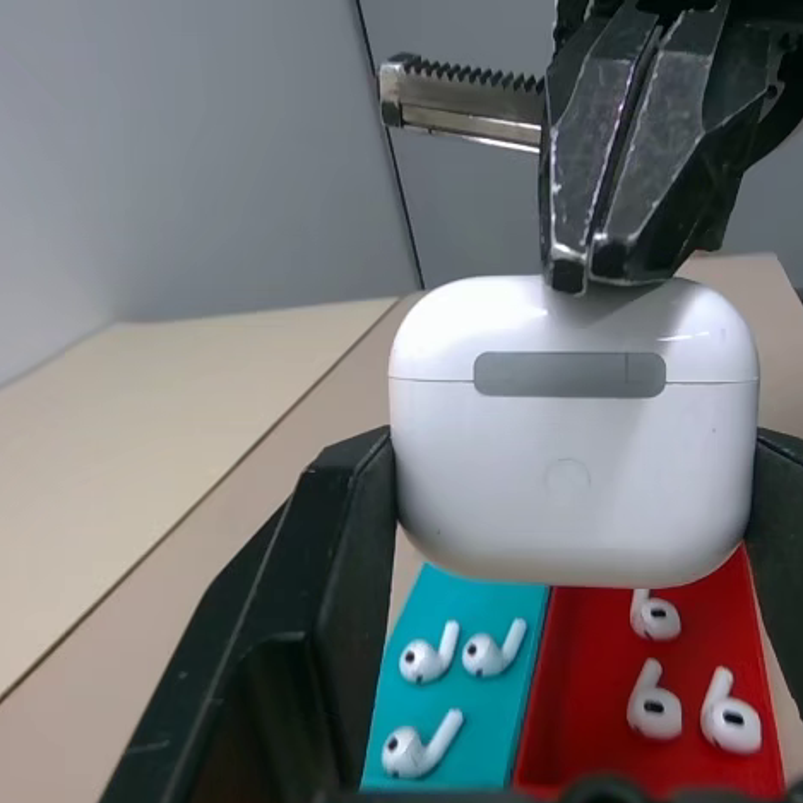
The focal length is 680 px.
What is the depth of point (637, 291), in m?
0.09
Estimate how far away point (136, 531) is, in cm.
38.7
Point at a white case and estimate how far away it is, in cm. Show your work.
Position in the image: (572, 446)
Edge pixels: (391, 427), (755, 436)
Apparent size = √((755 − 391)² + (436 − 427)²) = 364 px
Real size ≈ 5.0 cm
Distance = focal length × real size ÷ apparent size = 680 × 5.0 ÷ 364 = 9.3 cm
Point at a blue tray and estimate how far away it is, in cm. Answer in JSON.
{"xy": [487, 745], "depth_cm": 21.9}
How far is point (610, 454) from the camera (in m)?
0.09
